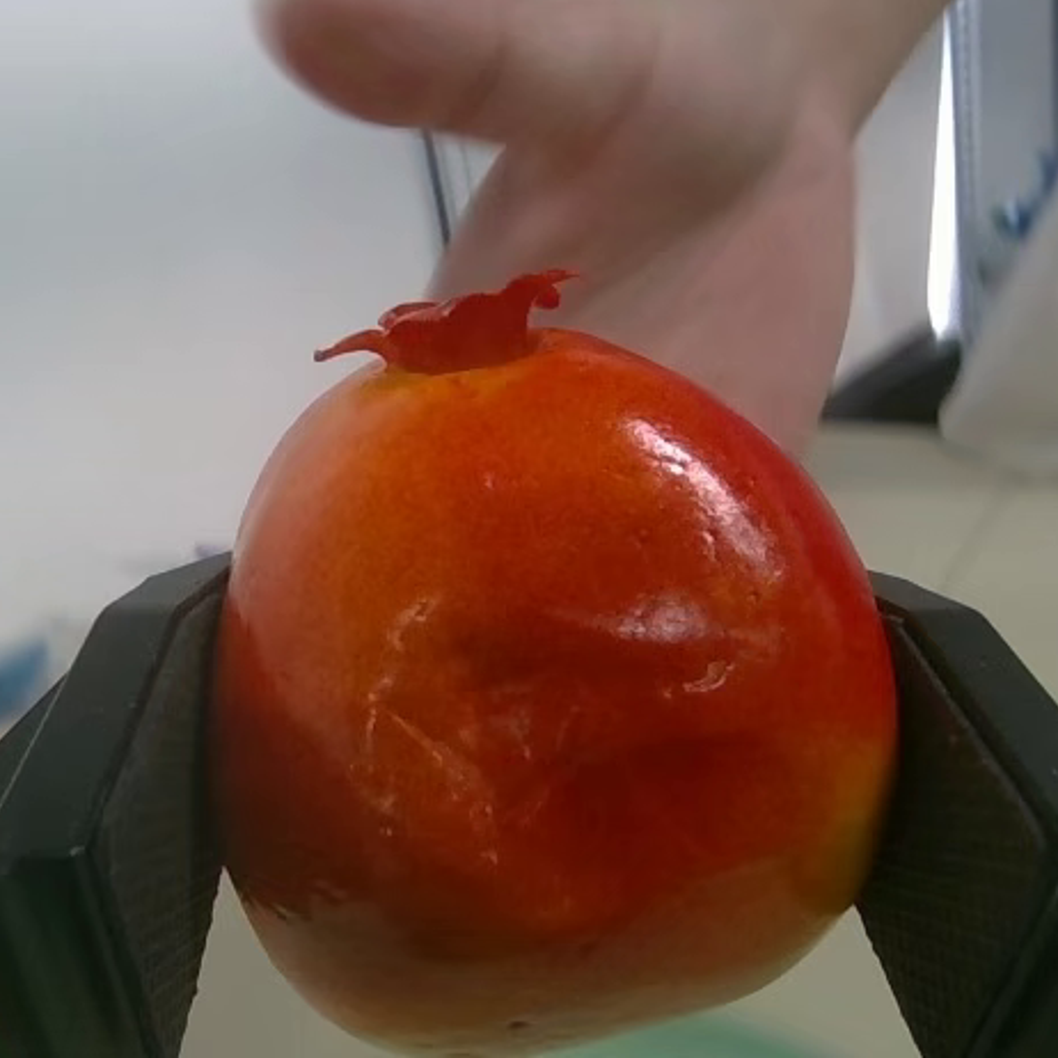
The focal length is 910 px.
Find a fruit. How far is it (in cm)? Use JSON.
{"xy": [557, 697], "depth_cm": 6.8}
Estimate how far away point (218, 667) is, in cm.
8.0
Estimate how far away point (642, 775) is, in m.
0.068
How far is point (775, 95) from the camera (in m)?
0.150
